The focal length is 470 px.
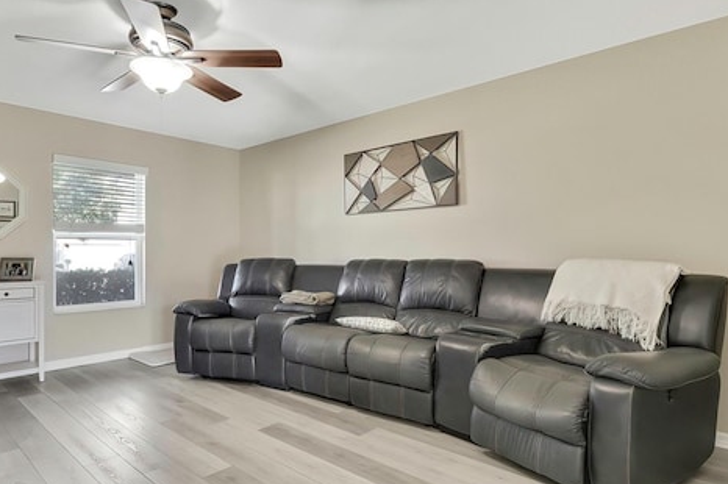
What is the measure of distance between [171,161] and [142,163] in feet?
1.11

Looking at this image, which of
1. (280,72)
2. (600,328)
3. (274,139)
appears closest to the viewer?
(600,328)

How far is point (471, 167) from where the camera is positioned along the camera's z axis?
12.6ft

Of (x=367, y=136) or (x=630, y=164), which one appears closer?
(x=630, y=164)

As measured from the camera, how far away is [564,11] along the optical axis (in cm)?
275

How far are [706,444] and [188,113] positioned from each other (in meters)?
4.47

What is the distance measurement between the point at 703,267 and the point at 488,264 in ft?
4.31

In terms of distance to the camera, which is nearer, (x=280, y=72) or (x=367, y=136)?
(x=280, y=72)

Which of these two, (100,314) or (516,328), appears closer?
(516,328)

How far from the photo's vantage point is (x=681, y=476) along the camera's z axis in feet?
7.47

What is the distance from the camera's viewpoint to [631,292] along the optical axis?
267 cm

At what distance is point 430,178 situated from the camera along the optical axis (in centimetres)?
406

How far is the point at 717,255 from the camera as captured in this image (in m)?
2.83

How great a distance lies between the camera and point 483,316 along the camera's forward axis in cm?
329

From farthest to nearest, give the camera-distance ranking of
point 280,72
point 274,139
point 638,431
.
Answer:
point 274,139
point 280,72
point 638,431

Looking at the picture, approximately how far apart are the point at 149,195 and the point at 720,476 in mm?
4959

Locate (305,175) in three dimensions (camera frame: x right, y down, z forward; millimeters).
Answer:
(-655, -730, 5073)

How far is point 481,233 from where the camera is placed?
3.79 metres

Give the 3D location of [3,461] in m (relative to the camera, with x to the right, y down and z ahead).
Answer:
(-1.85, 1.13, 2.29)

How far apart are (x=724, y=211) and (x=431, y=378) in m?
1.87

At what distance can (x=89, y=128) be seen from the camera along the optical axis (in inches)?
173

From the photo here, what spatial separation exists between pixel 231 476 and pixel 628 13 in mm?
3262

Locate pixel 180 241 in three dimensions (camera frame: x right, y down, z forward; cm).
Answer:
(-210, -1, 518)
